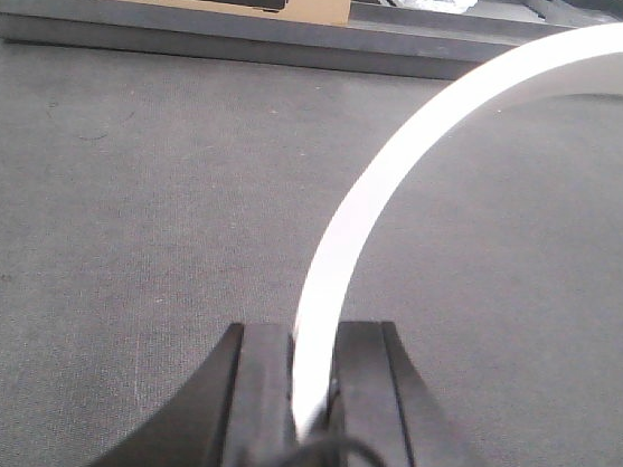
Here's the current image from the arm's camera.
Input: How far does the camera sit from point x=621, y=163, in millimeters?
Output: 863
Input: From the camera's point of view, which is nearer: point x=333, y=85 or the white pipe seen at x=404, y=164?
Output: white pipe seen at x=404, y=164
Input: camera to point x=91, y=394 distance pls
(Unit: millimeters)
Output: 407
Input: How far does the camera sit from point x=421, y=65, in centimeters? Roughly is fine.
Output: 100
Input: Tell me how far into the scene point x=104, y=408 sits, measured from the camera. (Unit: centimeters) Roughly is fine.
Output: 40
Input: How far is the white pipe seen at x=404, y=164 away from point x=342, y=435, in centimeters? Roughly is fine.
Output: 6
